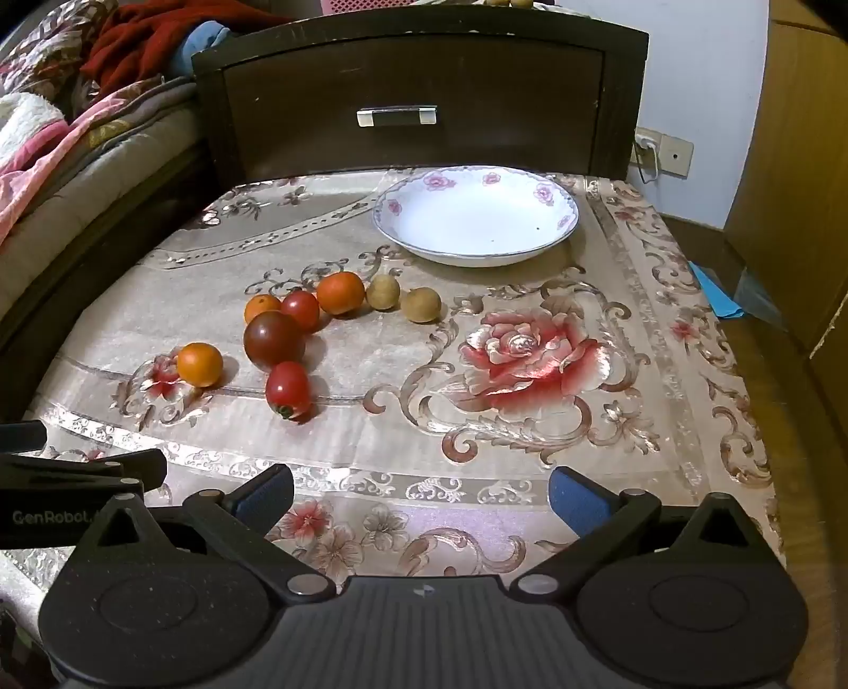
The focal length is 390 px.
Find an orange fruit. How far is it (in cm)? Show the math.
Position in the image: (341, 293)
Edges: (317, 301), (364, 285)
Span in the image = √((364 − 317)² + (301 − 285)²) = 50 px
Real span ≈ 3.4 cm
Depth = focal length × real span ÷ span in the image = 390 × 3.4 ÷ 50 = 26.5 cm
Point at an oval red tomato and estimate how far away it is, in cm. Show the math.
Position in the image: (288, 390)
Edges: (289, 361), (289, 420)
Span in the image = 420 − 361 = 59 px
Real span ≈ 3.4 cm
Depth = focal length × real span ÷ span in the image = 390 × 3.4 ÷ 59 = 22.5 cm
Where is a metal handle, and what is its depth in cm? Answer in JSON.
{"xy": [396, 115], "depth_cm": 35.6}
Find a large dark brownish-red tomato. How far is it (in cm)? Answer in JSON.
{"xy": [274, 339], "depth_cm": 22.4}
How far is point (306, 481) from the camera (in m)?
0.195
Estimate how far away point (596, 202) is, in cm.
36.7
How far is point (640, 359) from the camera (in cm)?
22.8
